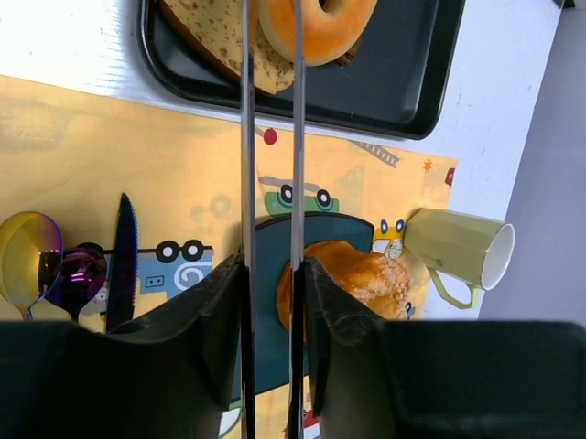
(1) left or right: which way does the toast slice go to reach the doughnut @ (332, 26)?
Solution: right
(2) Horizontally in the photo, is the path from the pale green mug to the toast slice to the right or to the left?
Solution: left
(3) The doughnut stays put while the pale green mug is moved to it. Is that move closer to the camera or farther from the camera?
Solution: closer
(4) Moving the toast slice so it sits at the pale green mug: farther from the camera, or closer to the camera?
Solution: farther
(5) Which direction on screen, down or up, brings the toast slice to the pale green mug?
Solution: down
